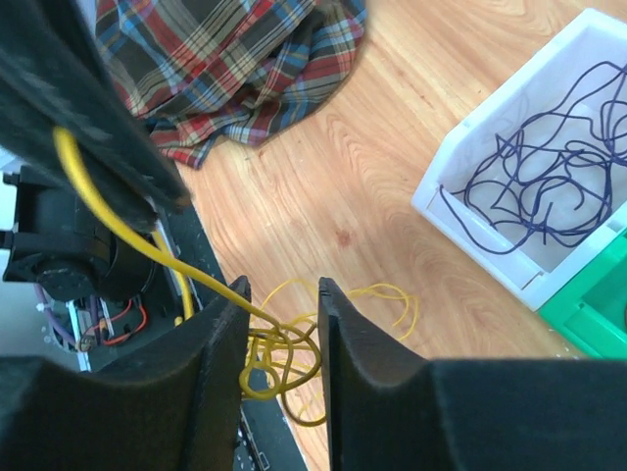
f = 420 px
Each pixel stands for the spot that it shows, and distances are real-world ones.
### dist the spot at pixel (116, 63) to the spot at pixel (115, 198)? Roughly is fine. Spell it out.
Four hundred thirty-five millimetres

### Could you estimate how much farther the spot at pixel (115, 198) is from the camera than the spot at pixel (624, 403)? Roughly is fine. Spell it out.
Forty-seven millimetres

### ok so the spot at pixel (116, 63) and the spot at pixel (561, 158), which one is further away from the camera in this shot
The spot at pixel (116, 63)

### At what distance from the camera does the spot at pixel (226, 405) appear? Roughly is fine. Spell it out.
Ninety-five millimetres

### Depth reading at the spot at pixel (52, 58)? Roughly is fine. Spell it out.
Sixty-two millimetres

